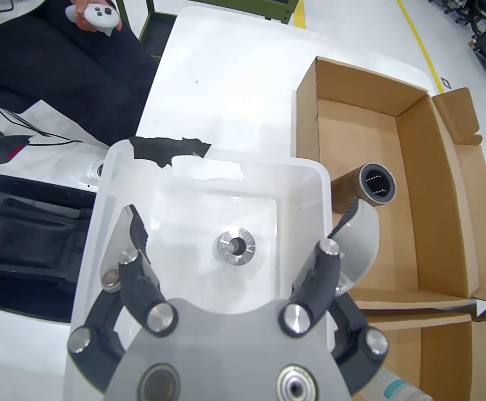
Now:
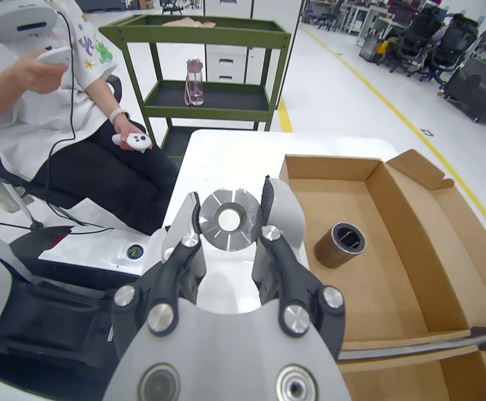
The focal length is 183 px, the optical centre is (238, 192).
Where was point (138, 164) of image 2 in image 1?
[104, 56]
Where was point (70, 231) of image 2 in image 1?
[28, 142]
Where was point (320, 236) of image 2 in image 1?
[337, 176]
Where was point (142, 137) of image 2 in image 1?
[107, 10]
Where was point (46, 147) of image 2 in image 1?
out of view
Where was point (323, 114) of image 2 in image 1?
[345, 31]
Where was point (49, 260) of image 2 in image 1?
[8, 175]
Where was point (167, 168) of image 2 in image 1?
[143, 64]
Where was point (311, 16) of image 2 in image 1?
out of view
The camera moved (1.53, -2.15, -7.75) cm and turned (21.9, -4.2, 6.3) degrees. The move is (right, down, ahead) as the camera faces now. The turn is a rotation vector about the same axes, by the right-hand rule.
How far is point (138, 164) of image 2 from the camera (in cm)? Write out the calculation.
In image 1: (104, 56)
Lens distortion: too large to triangulate
Depth by eye ≈ 59.5 cm
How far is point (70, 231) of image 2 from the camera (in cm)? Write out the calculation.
In image 1: (28, 142)
Lens distortion: too large to triangulate
Depth by eye ≈ 58.0 cm
